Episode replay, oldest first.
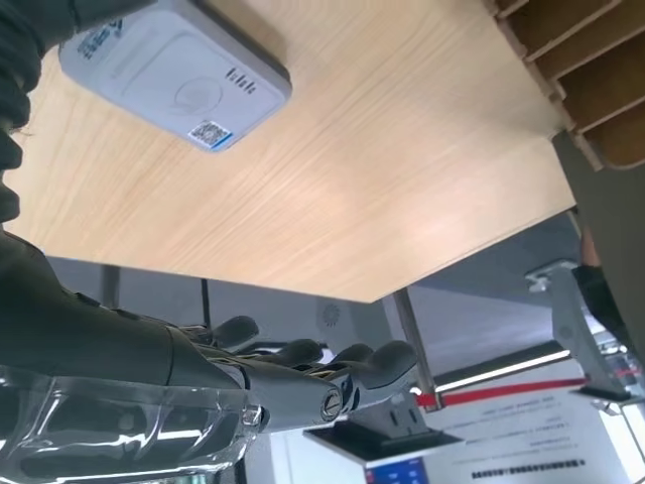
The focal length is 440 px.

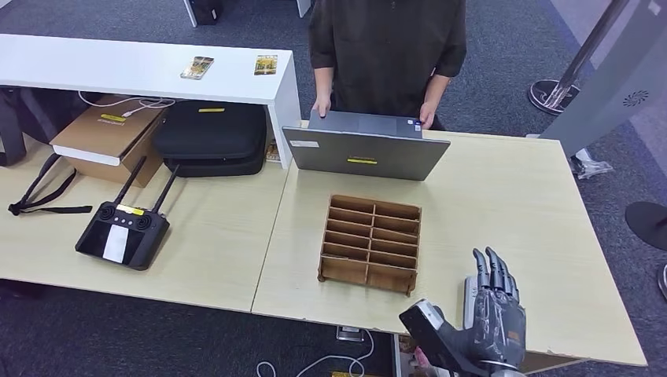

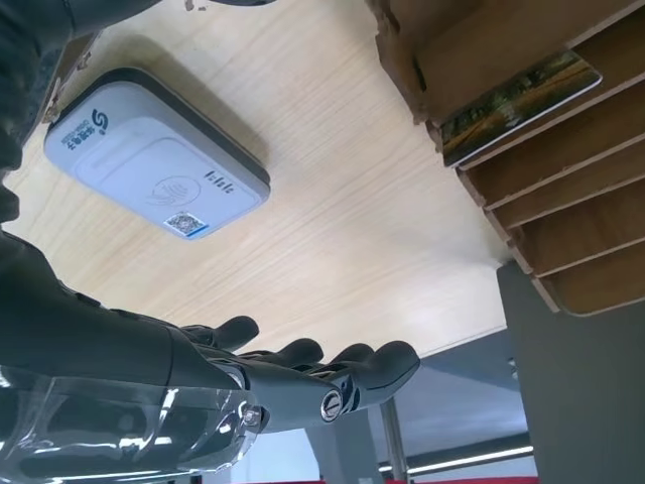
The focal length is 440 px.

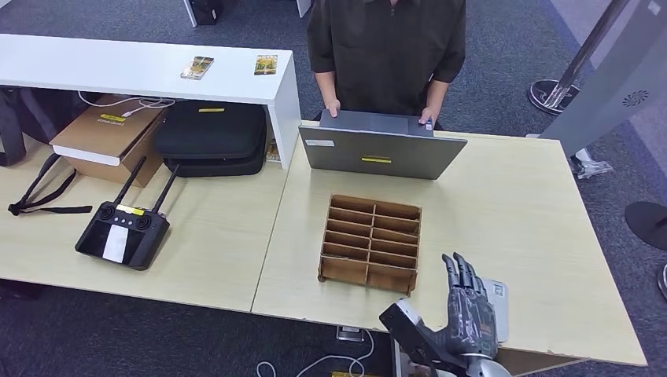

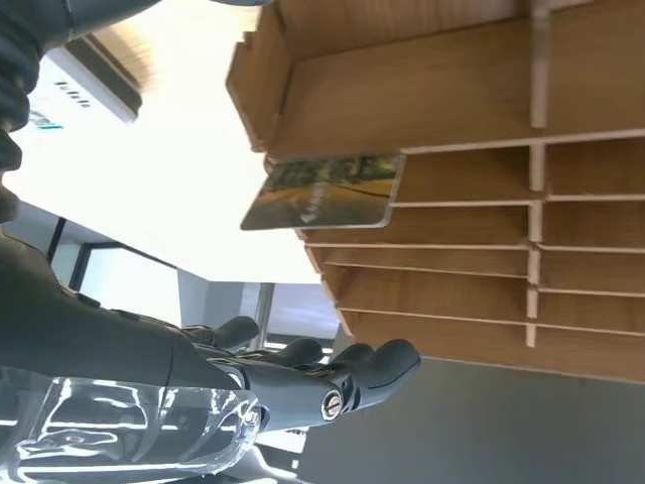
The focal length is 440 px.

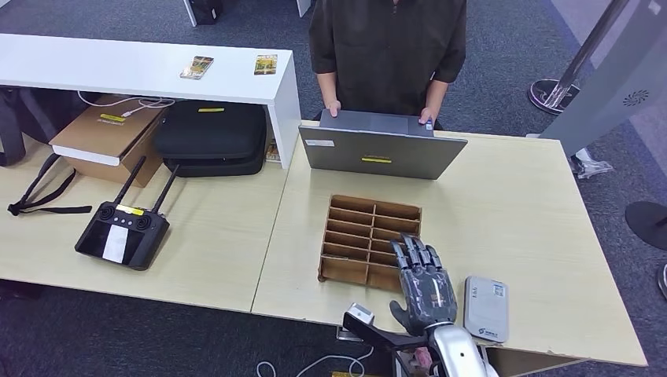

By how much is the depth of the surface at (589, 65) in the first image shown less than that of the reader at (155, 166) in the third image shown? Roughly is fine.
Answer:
4 centimetres
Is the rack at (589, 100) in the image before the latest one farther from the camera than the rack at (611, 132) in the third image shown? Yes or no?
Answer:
No
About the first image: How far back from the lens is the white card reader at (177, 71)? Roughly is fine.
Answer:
25 centimetres
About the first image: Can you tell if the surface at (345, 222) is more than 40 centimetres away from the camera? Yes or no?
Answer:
Yes
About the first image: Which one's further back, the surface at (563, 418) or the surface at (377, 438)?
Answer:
The surface at (563, 418)
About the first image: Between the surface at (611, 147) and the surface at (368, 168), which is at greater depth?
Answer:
The surface at (368, 168)
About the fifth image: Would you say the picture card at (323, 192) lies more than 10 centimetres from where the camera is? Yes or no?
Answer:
Yes
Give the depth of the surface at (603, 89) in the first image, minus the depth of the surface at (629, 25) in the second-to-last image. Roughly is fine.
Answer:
8 centimetres
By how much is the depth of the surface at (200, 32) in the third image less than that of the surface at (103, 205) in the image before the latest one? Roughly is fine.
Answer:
28 centimetres
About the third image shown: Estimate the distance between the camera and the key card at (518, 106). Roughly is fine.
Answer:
15 centimetres
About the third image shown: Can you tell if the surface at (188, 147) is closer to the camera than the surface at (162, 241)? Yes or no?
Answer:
Yes
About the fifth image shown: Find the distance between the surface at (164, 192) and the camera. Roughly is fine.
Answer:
44 centimetres
